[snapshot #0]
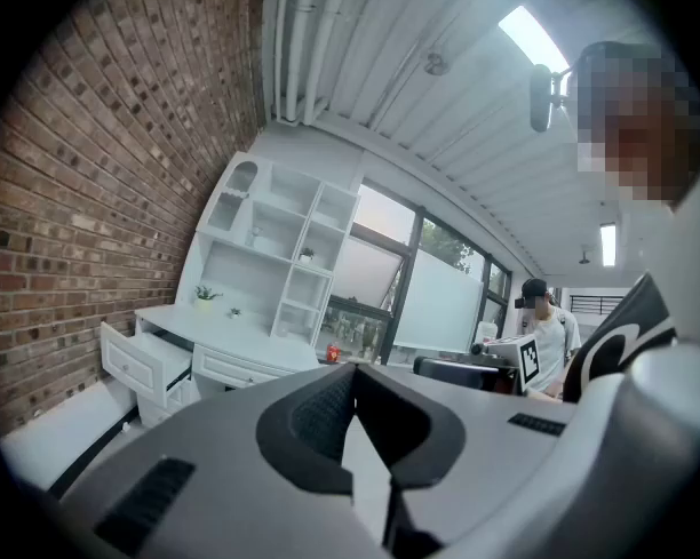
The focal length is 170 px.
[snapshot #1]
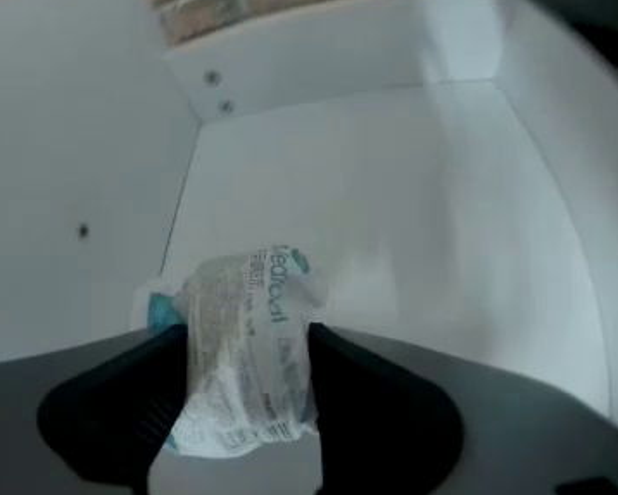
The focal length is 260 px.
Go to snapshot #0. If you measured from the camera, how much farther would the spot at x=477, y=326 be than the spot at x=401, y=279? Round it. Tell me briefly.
The gap is 0.4 metres.
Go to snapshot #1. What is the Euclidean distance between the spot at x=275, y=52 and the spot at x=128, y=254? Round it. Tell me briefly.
It comes to 0.2 metres.
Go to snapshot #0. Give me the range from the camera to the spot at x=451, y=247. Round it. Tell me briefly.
It's 2.4 metres away.
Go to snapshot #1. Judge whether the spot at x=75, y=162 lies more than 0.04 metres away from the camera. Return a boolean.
true
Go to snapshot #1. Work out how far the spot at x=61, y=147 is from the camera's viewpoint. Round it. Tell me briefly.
0.1 metres, roughly.
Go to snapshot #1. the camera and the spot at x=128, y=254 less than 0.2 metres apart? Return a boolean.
true
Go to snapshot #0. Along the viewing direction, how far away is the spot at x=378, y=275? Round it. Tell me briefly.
Close to 2.0 metres.
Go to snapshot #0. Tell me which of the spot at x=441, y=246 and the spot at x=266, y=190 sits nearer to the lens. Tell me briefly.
The spot at x=266, y=190, I think.
